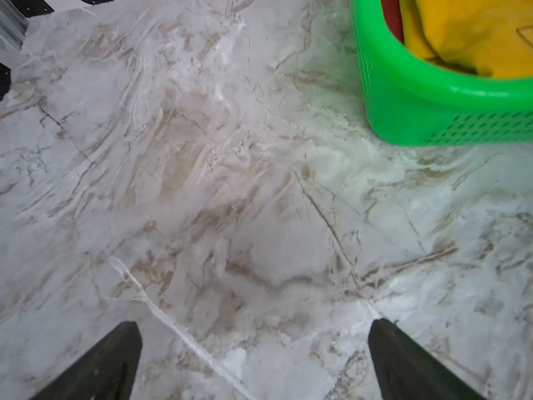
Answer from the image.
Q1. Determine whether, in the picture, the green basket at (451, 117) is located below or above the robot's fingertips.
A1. above

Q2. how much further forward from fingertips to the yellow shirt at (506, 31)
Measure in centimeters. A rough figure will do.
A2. 12cm

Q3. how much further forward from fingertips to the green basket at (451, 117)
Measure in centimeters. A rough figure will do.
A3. 10cm

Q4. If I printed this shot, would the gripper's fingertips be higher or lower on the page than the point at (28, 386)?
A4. higher

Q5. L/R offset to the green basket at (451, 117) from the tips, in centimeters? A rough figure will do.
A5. right by 13cm

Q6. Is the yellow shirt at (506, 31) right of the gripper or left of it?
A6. right

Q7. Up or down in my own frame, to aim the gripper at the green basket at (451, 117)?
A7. up

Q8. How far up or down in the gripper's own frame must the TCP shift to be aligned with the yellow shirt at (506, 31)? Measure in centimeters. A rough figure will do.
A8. up by 11cm

